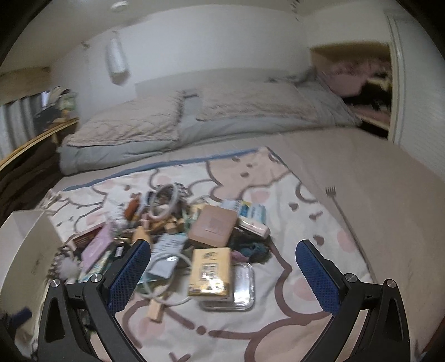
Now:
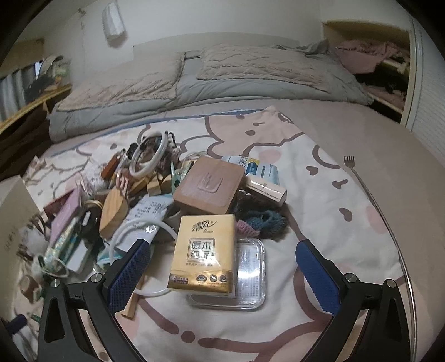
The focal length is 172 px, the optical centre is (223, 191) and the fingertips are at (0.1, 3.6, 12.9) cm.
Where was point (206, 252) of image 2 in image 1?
[212, 272]
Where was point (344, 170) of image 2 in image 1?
[320, 204]
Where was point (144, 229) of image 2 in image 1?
[167, 259]
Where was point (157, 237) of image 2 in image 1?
[177, 264]
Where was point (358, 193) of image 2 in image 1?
[331, 222]
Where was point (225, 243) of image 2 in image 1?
[224, 266]
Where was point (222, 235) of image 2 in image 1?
[222, 260]
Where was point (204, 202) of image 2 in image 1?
[209, 239]
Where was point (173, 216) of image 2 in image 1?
[187, 249]
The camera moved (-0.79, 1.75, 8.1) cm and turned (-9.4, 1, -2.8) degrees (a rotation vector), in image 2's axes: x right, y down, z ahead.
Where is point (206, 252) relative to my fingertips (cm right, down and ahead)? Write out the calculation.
Match in image 1: (212, 272)
Lens distortion: too large to triangulate
Estimated depth ≈ 13.5 cm
Right of the camera ≈ -1.4 cm
Down from the camera ≈ 5.0 cm
Offset = (right, down, depth) - fingertips = (-1.4, 5.0, 13.5) - (0.1, 3.6, 12.9) = (-1.5, 1.4, 0.6) cm
Would the fingertips close on that exact spot? maybe
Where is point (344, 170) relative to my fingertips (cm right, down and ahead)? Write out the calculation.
Match in image 1: (320, 204)
Lens distortion: too large to triangulate
Estimated depth ≈ 23.2 cm
Right of the camera ≈ 19.8 cm
Down from the camera ≈ -3.5 cm
Offset = (right, down, depth) - fingertips = (19.8, -3.5, 23.2) - (0.1, 3.6, 12.9) = (19.7, -7.1, 10.3) cm
Would the fingertips close on that exact spot? no
